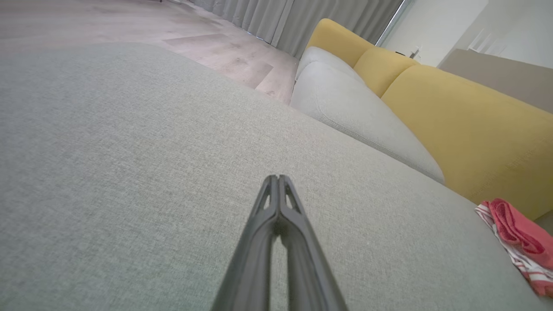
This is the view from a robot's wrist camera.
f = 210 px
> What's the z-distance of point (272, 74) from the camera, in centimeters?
200.8cm.
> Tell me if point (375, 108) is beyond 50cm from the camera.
Yes.
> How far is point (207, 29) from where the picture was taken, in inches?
89.3in.
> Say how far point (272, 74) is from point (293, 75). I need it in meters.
0.407m.
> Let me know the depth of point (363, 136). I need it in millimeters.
648mm.
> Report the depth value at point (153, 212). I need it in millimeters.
151mm.
